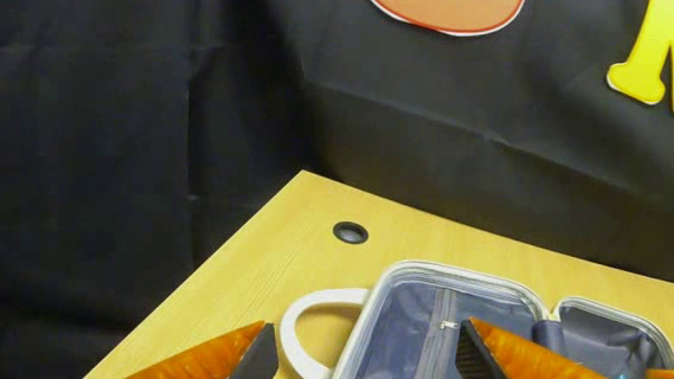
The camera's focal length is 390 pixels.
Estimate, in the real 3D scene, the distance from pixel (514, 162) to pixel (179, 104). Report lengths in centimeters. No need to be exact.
57 cm
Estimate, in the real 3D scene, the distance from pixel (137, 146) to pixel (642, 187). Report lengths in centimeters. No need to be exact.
86 cm
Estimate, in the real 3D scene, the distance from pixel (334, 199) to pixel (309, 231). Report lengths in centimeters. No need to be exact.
11 cm
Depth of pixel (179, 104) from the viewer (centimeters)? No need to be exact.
59 cm
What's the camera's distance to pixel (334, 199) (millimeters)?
612 mm
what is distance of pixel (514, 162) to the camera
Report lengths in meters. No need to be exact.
0.55 m
